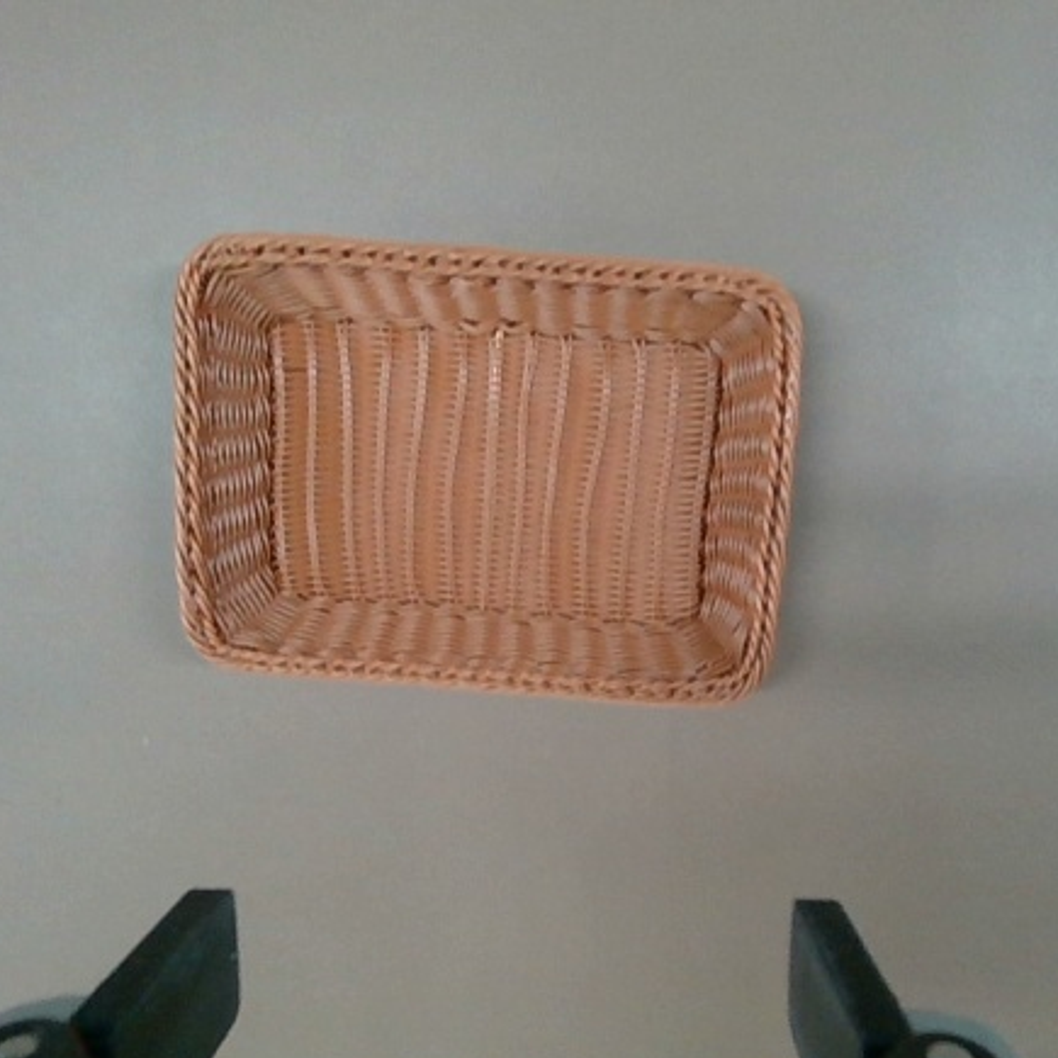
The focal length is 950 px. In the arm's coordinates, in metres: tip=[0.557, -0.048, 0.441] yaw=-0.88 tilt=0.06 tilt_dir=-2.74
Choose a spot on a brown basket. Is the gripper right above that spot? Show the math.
Brown basket: at (482, 256)
Going straight down, the gripper lands at: (570, 592)
Offset right in the picture ≈ -0.042 m
Offset up in the picture ≈ 0.193 m
Picture right, in the arm's axes = (cos(yaw), sin(yaw)) = (cos(-0.88), sin(-0.88)) = (0.637, -0.771)
Picture up, in the arm's axes = (-sin(yaw), cos(yaw)) = (0.771, 0.637)
Move = offset right * picture right + offset up * picture up = -0.042 * (0.637, -0.771) + 0.193 * (0.771, 0.637) = (0.122, 0.155) m
Target = tip + move = (0.557, -0.048) + (0.122, 0.155) = (0.679, 0.107) m
Distance to move = sqrt(0.122^2 + 0.155^2) = 0.197 m
Lined up (within 0.02 m)? 0.197 >= 0.02, so no
